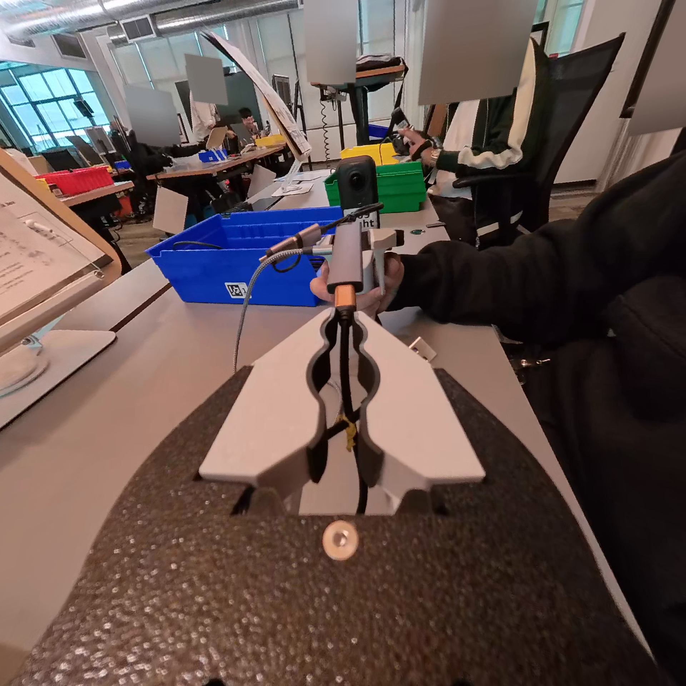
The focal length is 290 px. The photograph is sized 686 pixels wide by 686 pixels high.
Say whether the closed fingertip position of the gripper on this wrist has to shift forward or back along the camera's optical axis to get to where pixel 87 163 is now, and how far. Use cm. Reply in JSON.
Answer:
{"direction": "forward", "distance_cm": 407.5}

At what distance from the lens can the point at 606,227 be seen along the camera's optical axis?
12.72 inches

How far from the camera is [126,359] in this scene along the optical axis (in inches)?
16.28

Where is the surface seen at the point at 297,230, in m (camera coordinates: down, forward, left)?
(-0.232, 0.592, 0.095)

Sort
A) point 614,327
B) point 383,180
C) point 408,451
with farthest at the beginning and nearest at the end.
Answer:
point 383,180, point 614,327, point 408,451

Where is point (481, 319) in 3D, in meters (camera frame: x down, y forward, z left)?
(-0.031, 0.380, -0.183)

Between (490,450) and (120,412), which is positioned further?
(120,412)

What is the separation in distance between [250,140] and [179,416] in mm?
5246

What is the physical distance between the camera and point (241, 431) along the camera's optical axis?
0.074 m

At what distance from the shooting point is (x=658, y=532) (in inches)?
7.17

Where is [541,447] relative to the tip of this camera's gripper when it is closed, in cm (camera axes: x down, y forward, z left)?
(10.2, 8.9, -16.7)

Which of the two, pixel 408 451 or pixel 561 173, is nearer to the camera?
pixel 408 451

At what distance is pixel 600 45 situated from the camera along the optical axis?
824 mm

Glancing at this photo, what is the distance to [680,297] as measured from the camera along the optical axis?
25.7 cm

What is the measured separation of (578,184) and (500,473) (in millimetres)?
4766

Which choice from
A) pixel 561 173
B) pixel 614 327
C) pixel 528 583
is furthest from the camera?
pixel 561 173

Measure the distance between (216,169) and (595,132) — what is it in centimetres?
395.1

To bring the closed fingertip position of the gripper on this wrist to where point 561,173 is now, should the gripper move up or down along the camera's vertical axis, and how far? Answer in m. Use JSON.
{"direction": "up", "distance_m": 1.953}

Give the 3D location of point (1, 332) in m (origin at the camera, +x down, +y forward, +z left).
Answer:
(-0.011, 0.292, 0.347)

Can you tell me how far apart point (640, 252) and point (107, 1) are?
25.709 feet

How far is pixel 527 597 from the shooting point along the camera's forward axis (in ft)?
0.143

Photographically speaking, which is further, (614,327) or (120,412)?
(120,412)

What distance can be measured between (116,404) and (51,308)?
0.441 ft

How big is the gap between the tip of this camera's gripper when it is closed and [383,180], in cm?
79.5

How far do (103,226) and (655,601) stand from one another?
2.835m

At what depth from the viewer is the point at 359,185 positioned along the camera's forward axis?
33.1cm

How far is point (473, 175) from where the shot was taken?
1021 mm
